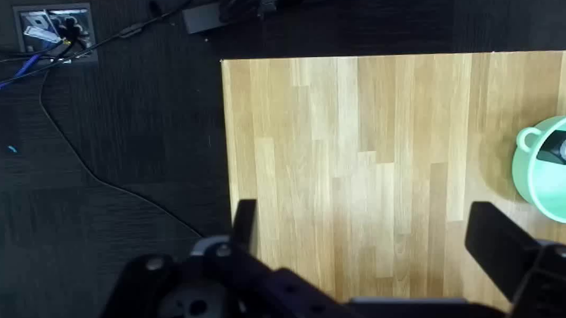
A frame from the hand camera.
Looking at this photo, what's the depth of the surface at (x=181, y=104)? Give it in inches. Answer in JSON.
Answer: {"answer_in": 49.4}
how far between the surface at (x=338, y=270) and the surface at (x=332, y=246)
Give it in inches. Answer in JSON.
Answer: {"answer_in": 1.7}
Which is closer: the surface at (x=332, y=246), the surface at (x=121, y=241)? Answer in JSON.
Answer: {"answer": "surface at (x=332, y=246)"}
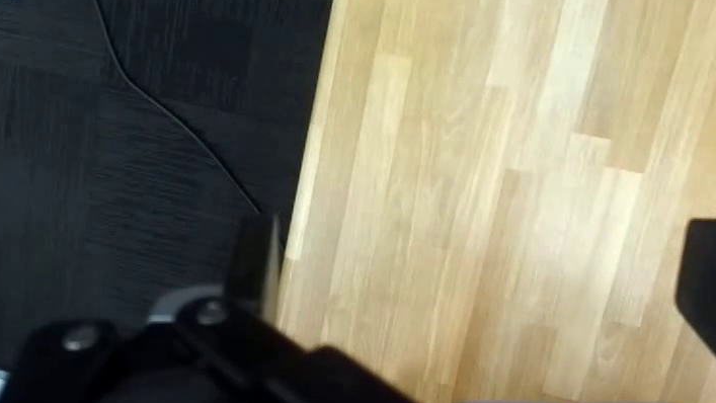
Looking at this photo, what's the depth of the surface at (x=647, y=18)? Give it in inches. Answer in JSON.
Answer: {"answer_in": 19.7}
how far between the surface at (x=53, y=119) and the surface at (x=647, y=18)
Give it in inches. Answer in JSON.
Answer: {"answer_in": 46.2}
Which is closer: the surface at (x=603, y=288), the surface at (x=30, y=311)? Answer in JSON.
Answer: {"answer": "surface at (x=603, y=288)"}
